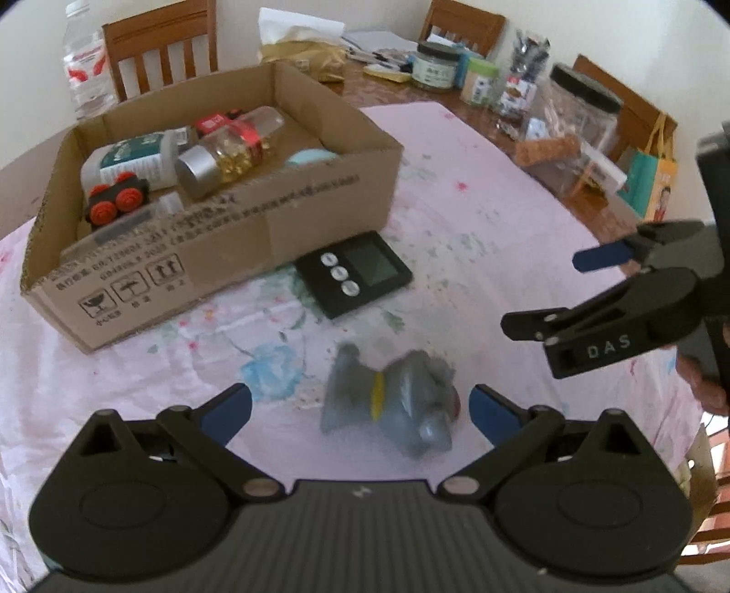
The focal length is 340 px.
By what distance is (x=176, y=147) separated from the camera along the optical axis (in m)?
0.234

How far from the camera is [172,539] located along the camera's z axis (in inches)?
1.57

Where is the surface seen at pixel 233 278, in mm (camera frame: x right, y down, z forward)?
(-83, -18, 211)

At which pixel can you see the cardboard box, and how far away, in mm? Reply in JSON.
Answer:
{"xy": [228, 256], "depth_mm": 192}

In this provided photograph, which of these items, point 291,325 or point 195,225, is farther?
point 291,325

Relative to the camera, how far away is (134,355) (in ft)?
0.606

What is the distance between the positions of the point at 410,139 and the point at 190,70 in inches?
38.98

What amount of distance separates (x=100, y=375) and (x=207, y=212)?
0.435 ft

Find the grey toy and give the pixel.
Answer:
[392,404]

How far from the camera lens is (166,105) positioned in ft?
0.908

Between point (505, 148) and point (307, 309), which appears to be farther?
point (505, 148)

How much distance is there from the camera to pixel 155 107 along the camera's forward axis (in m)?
0.270

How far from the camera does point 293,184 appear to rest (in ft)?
0.586

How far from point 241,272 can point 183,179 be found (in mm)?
97

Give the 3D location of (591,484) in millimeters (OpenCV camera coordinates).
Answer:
(47, 37, 51)

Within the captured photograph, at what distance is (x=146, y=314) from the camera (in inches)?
7.25

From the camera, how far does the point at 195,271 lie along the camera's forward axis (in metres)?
0.186

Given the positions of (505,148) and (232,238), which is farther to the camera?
(505,148)

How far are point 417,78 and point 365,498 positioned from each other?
57.8cm
